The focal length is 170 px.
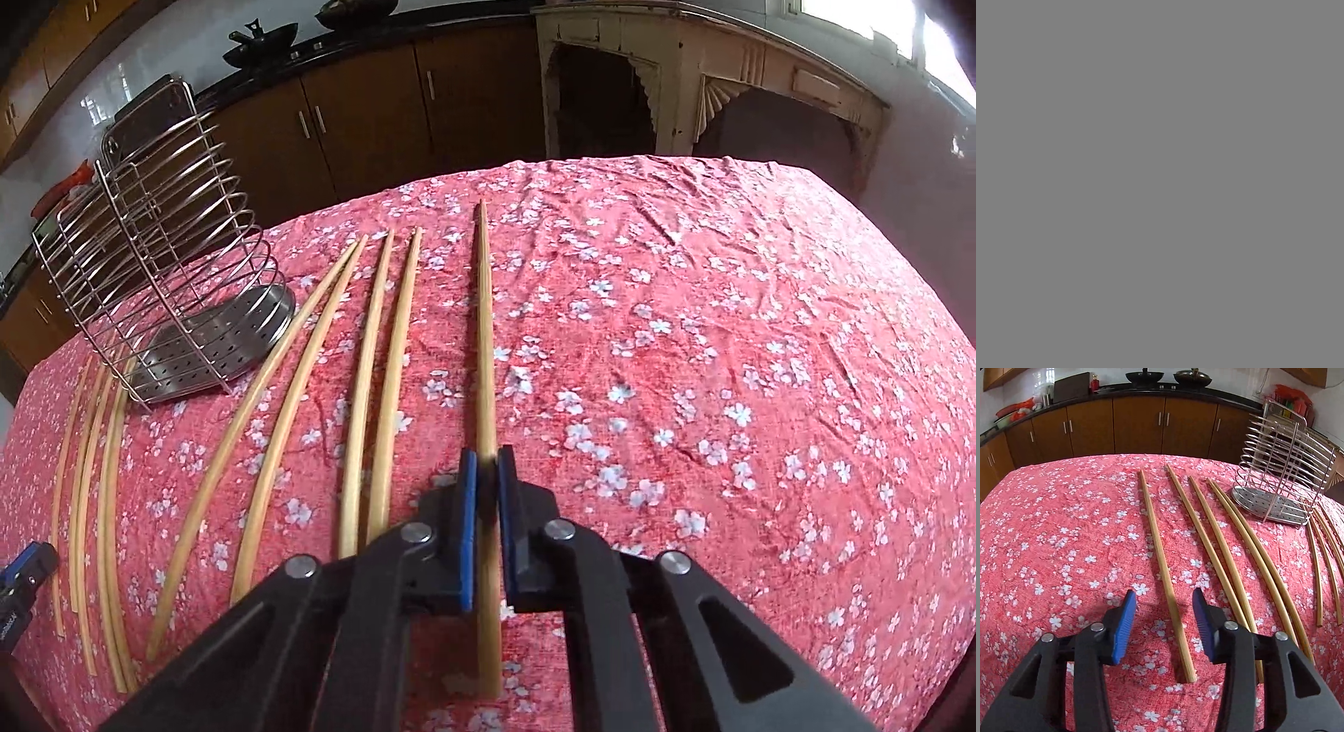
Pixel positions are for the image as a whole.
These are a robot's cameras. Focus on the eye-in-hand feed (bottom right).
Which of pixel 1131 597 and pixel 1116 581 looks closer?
pixel 1131 597

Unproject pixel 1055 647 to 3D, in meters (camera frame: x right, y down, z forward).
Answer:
(-0.049, 0.044, 0.058)

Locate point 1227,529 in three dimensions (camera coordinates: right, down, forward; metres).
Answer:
(0.073, -0.023, 0.182)

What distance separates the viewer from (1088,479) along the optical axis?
23.0cm

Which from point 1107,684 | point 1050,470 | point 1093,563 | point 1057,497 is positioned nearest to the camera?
point 1107,684

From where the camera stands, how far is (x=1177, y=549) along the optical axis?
16.0 cm

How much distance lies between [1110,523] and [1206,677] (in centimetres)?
16.6

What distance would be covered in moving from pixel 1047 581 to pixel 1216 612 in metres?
0.140

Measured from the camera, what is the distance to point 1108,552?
154 millimetres

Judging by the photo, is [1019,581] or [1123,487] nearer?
[1019,581]

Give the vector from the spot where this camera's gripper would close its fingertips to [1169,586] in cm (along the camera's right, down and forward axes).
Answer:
(0.4, -0.6, 0.2)

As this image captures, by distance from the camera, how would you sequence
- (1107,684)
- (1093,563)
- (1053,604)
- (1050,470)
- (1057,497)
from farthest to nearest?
1. (1050,470)
2. (1057,497)
3. (1093,563)
4. (1053,604)
5. (1107,684)

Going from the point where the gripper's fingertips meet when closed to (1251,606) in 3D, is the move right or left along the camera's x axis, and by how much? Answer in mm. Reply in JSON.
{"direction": "right", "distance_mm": 75}

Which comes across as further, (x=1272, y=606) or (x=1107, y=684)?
(x=1272, y=606)

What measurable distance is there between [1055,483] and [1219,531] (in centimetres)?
25.7

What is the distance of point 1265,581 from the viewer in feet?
0.466

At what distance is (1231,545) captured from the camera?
168 millimetres

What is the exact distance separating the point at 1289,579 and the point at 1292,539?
2.84 inches

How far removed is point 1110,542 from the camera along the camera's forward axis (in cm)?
16.1

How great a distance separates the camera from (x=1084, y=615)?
116mm

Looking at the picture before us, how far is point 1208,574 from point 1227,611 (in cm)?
3.7

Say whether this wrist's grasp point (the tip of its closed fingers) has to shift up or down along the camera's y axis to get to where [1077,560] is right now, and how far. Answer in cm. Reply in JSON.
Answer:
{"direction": "up", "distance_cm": 2.5}

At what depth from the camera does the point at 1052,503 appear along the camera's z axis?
19.6 centimetres

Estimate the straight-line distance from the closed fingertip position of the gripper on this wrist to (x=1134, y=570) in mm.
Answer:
34

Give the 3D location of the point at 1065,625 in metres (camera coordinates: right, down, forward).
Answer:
(-0.075, 0.058, 0.109)

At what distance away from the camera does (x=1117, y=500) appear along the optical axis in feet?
0.662

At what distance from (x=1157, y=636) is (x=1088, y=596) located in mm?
62
